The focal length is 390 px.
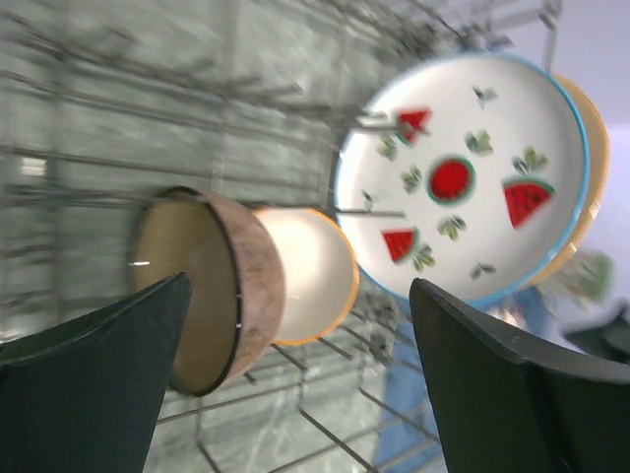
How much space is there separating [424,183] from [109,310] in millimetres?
286

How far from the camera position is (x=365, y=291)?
484 mm

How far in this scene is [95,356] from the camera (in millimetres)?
87

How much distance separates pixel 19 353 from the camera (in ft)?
0.240

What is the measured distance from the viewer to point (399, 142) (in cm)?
35.4

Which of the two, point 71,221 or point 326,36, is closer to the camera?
point 71,221

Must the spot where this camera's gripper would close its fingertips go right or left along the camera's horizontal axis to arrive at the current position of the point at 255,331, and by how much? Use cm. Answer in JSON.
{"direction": "left", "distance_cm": 2.7}

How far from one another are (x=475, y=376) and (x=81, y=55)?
1.030ft

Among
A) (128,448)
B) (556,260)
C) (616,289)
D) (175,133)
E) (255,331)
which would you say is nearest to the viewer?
(128,448)

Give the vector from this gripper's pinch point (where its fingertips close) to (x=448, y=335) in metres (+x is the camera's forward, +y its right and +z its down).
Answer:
(-0.044, 0.043, 0.009)

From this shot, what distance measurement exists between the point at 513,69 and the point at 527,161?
68 millimetres

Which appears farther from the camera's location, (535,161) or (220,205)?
(535,161)

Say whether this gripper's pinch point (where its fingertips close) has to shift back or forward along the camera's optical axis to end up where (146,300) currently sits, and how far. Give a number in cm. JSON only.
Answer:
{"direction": "back", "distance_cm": 3.6}

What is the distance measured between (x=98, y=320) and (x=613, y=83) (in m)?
0.801

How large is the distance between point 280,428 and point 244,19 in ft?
1.366

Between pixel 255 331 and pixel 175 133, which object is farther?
pixel 175 133

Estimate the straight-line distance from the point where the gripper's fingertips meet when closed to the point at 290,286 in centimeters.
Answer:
18.2

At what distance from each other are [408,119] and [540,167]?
0.395ft

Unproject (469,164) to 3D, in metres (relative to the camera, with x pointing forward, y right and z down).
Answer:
(0.310, 0.125, -0.061)

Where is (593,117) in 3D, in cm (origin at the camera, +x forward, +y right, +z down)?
(28.0, 20.5, -8.9)

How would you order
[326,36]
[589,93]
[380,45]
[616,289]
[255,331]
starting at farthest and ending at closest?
[616,289] → [589,93] → [380,45] → [326,36] → [255,331]

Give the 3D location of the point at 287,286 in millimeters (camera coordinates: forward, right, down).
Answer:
(326, -22, 40)

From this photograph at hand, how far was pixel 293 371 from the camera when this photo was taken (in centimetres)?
43.1

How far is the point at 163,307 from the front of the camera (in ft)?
0.410

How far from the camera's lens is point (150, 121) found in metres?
0.301

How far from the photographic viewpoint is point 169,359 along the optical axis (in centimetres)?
13.1

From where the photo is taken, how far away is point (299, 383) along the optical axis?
43.8 centimetres
